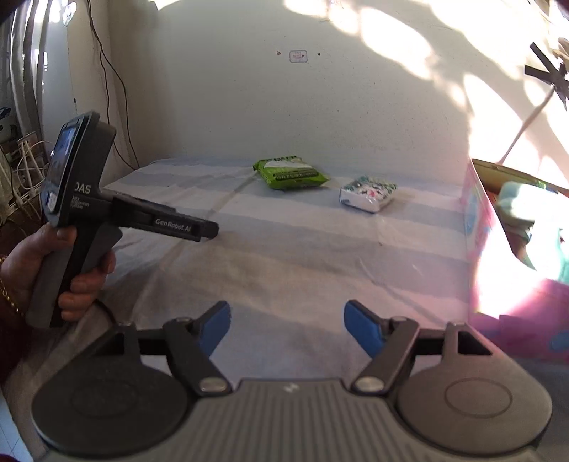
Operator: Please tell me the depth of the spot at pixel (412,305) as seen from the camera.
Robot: About 19.4 cm.
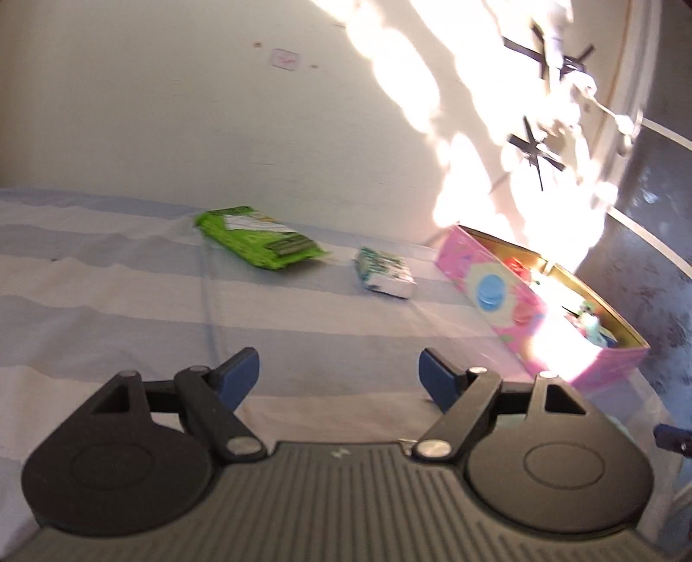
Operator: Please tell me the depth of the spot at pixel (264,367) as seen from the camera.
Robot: About 20.4 cm.
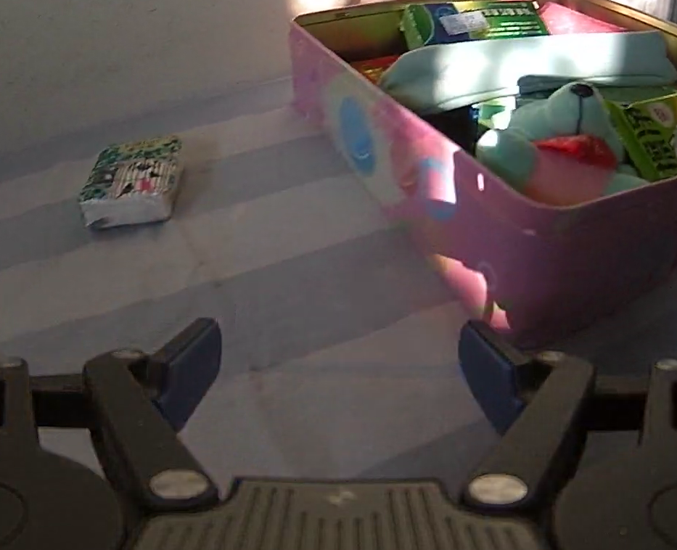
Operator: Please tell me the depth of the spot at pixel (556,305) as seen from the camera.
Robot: About 20.4 cm.
